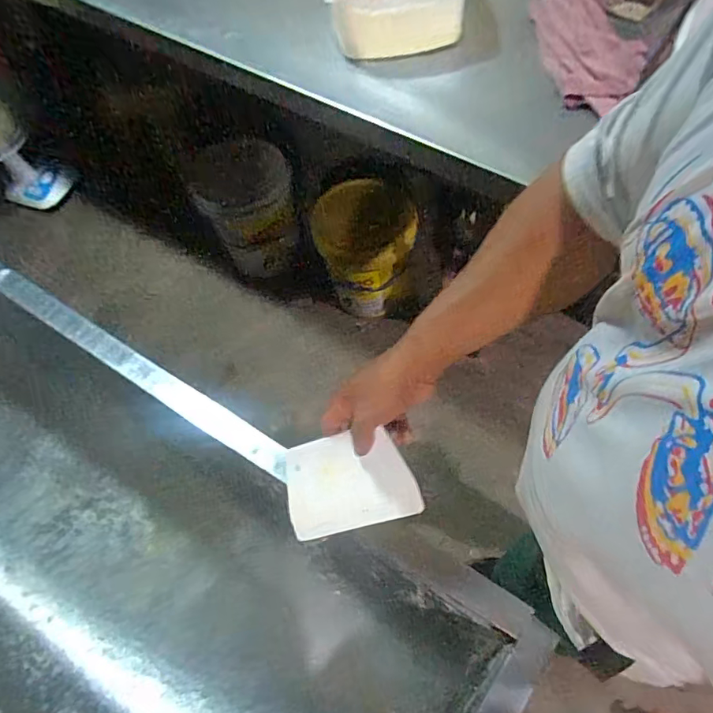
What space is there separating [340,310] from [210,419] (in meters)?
0.967

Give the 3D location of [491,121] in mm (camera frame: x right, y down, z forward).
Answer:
(229, -376, 872)

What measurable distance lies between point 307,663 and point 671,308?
752mm

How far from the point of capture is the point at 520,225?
0.451 metres

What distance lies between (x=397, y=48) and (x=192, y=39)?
1.271ft

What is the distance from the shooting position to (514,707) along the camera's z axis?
0.462 metres

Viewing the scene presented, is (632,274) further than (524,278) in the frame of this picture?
No

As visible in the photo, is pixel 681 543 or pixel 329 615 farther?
pixel 329 615

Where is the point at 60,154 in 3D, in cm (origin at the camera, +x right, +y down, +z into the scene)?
(-104.0, -69.1, 201.6)

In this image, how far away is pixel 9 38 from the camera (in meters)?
1.771

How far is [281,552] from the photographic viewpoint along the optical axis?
80.1cm

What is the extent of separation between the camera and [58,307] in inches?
30.85

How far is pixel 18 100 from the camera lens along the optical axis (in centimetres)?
187.2

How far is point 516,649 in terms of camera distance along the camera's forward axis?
493 mm

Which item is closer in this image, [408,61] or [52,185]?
[408,61]

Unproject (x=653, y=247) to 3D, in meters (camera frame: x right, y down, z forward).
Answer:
(0.152, -0.053, 0.253)

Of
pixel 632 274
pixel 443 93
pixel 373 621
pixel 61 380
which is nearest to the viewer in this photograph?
pixel 632 274

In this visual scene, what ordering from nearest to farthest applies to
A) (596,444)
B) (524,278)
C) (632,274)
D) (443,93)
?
1. (632,274)
2. (596,444)
3. (524,278)
4. (443,93)

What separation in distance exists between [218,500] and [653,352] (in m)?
0.762

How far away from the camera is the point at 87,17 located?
1.258m

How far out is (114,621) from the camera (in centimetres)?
81.6

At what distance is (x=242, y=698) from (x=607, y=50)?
3.975 feet

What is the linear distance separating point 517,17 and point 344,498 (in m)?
0.923
